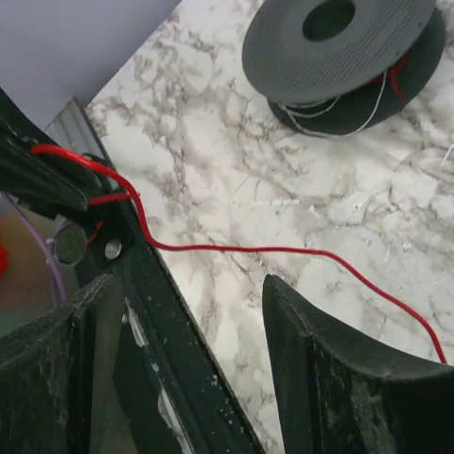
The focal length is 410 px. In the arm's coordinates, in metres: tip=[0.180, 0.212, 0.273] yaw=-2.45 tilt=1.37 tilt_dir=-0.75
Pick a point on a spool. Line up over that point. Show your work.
Spool: pixel (340, 56)
Where the gripper would land: (365, 366)
Gap right in the picture ≈ 0.042 m, after correcting for the viewing angle (in raw pixels, the point is left of the landing spot)
Gap up in the picture ≈ 0.272 m
Picture right, in the arm's axes = (cos(yaw), sin(yaw)) = (cos(-2.45), sin(-2.45)) = (-0.770, -0.638)
Picture up, in the arm's axes = (-sin(yaw), cos(yaw)) = (0.638, -0.770)
Move = gap right · picture right + gap up · picture up = 0.042 · (-0.770, -0.638) + 0.272 · (0.638, -0.770) = (0.141, -0.236) m
Goal = tip + move = (0.180, 0.212) + (0.141, -0.236) = (0.321, -0.024) m
Length of the move = √(0.141² + (-0.236)²) = 0.275 m
Lined up before moving (within 0.02 m)? 0.275 ≥ 0.02, so no
